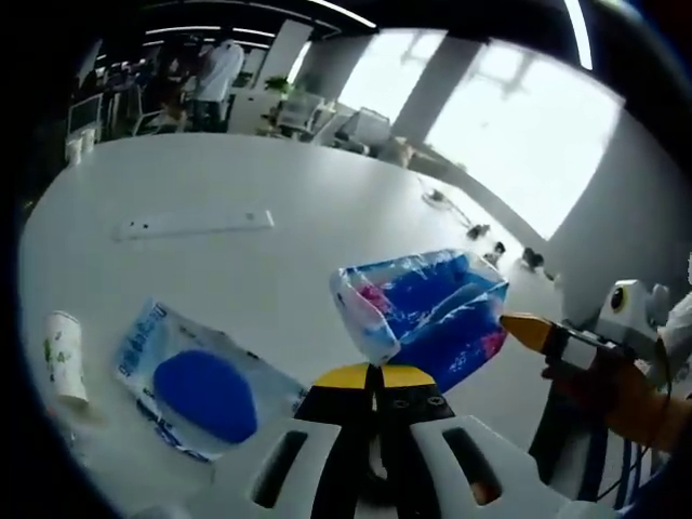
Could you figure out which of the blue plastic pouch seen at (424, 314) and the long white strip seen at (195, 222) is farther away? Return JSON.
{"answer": "long white strip"}
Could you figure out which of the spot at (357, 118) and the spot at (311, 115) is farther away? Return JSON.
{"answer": "spot at (311, 115)"}
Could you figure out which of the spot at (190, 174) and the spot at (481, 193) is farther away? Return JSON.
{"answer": "spot at (481, 193)"}
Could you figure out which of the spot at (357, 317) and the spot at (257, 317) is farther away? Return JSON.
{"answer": "spot at (257, 317)"}
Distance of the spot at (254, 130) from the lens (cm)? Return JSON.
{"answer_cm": 226.6}
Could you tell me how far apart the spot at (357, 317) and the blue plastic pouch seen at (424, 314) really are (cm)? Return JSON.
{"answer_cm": 4.5}
